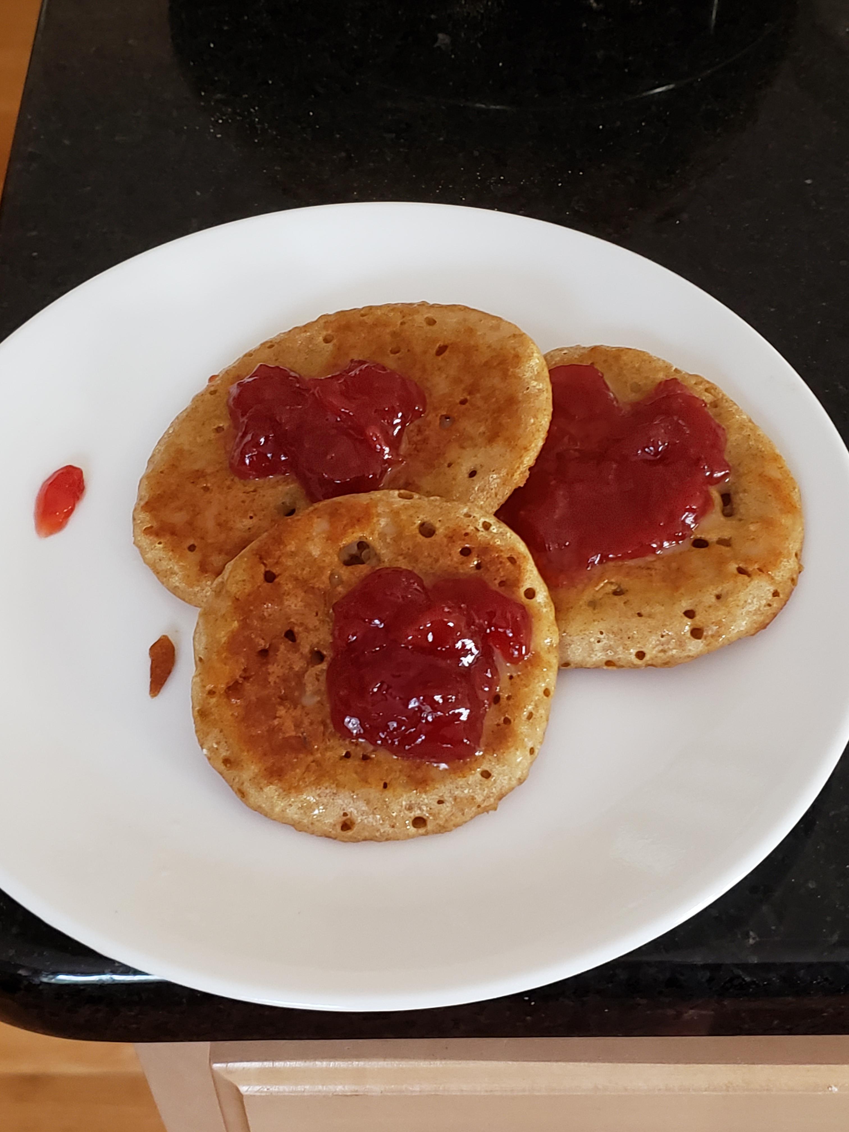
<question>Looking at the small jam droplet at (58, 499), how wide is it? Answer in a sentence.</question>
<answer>I'd say 11 millimeters.</answer>
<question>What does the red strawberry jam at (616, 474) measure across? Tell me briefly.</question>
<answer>Around 60 millimeters, I'd say.</answer>
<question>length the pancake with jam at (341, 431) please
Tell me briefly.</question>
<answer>Around 118 millimeters long.</answer>
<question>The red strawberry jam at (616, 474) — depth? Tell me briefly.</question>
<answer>Close to 409 millimeters.</answer>
